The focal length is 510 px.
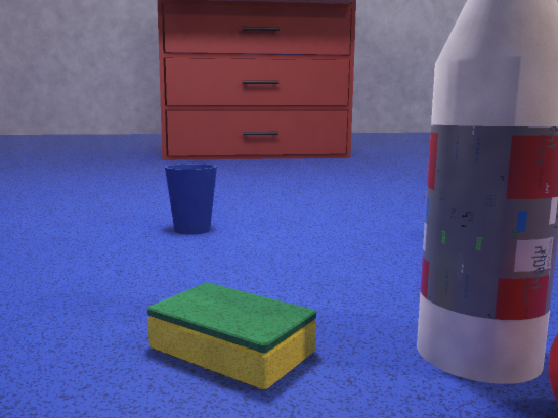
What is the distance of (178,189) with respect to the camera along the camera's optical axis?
2.079ft

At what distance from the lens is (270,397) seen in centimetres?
28.5

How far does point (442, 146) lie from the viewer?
0.304m

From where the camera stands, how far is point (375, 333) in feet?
1.213

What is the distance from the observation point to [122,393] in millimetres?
283

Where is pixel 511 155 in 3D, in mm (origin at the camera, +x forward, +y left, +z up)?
(281, -125, 29)

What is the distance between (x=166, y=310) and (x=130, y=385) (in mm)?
53

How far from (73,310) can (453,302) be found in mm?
285

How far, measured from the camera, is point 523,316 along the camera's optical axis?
29.9 centimetres

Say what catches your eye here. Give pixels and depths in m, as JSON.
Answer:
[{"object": "cup", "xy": [191, 196], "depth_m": 0.635}, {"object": "sponge", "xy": [233, 332], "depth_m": 0.297}]

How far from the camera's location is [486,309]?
29.9 cm

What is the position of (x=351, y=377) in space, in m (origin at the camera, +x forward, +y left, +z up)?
(0.308, -0.043, -0.102)

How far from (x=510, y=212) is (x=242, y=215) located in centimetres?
52.3

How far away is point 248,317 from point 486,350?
142 mm

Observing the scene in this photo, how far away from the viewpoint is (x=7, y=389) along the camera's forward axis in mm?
284
